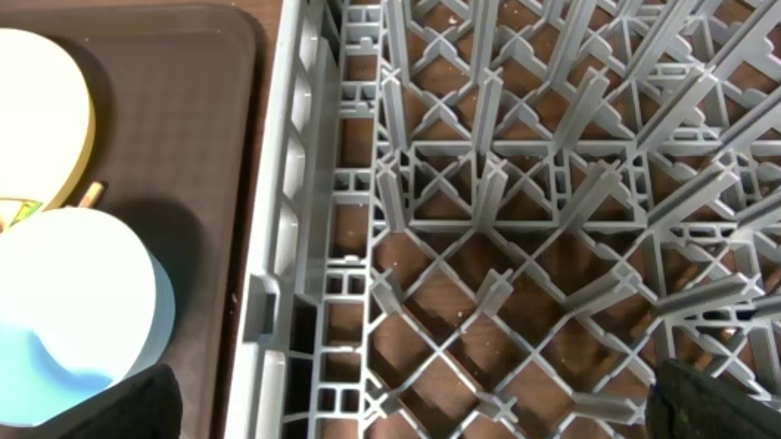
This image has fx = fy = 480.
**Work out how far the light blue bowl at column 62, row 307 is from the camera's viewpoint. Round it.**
0.30 m

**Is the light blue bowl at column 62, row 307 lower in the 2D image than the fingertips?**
no

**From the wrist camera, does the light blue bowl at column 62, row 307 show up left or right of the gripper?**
left

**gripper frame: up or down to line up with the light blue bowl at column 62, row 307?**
down

